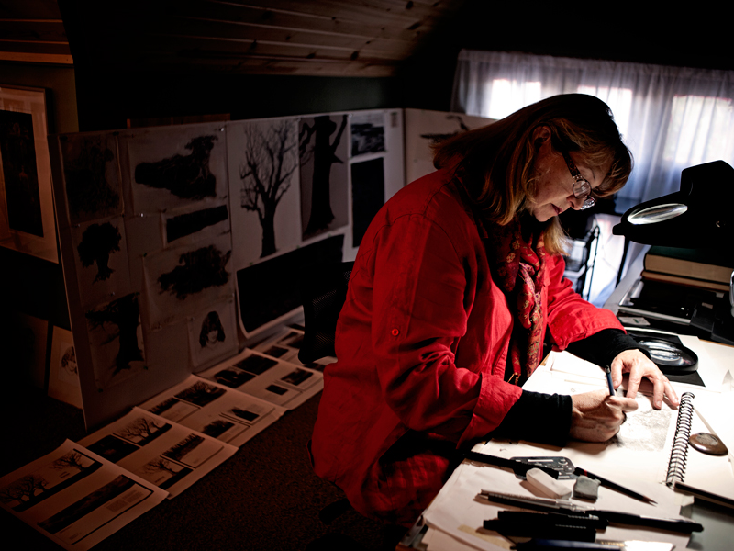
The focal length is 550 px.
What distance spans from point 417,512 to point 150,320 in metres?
1.77

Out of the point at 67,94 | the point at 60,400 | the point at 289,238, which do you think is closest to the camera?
the point at 67,94

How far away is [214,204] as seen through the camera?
2695mm

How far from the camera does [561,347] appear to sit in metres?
1.53

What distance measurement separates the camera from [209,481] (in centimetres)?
220

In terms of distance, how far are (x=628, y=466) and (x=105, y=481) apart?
1889mm

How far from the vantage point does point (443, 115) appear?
3829 mm

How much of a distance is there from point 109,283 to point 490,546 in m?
1.95

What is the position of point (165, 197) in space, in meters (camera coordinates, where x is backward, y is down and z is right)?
(-2.45, -0.34, -0.89)

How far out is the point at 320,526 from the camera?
201 cm

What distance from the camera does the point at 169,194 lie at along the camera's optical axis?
246cm

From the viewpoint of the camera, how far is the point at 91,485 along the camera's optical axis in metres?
2.09

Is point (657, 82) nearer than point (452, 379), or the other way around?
point (452, 379)

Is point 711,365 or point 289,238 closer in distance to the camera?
point 711,365

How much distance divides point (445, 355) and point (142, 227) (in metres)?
1.78

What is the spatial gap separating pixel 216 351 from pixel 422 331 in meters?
2.11

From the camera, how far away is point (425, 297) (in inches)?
40.4

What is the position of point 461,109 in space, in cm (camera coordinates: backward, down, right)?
(-390, -118, 68)

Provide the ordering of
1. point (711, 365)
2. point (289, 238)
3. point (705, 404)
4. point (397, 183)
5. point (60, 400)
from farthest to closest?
1. point (397, 183)
2. point (289, 238)
3. point (60, 400)
4. point (711, 365)
5. point (705, 404)

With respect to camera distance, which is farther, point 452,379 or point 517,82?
point 517,82

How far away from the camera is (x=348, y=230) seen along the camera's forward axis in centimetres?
370

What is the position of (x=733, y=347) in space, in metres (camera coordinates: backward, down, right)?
(-1.57, 0.21, 1.07)

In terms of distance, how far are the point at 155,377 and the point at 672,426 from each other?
2213 millimetres
